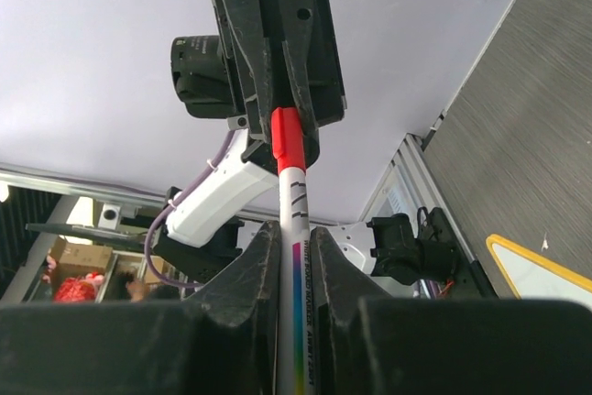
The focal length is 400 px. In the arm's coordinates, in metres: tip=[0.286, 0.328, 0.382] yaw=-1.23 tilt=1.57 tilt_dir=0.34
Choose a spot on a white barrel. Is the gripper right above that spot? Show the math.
White barrel: pixel (293, 203)
Where the gripper would land: right of the image
Gap right in the image ≈ 0.016 m (measured parallel to the ground, though from here the point appears left of the landing spot)
Gap up in the image ≈ -0.002 m
Image right, in the arm's axes = (cos(yaw), sin(yaw)) = (cos(-1.23), sin(-1.23)) = (0.334, -0.942)
Image up, in the arm's axes = (-sin(yaw), cos(yaw)) = (0.942, 0.334)
Move = gap right × image right + gap up × image up = 0.016 × (0.334, -0.942) + (-0.002) × (0.942, 0.334) = (0.003, -0.016) m
Target = tip + move = (0.286, 0.328) + (0.003, -0.016) = (0.289, 0.312) m
Length of the move = √(0.003² + (-0.016)²) = 0.016 m
Lined up (within 0.02 m)? 0.016 < 0.02, so yes
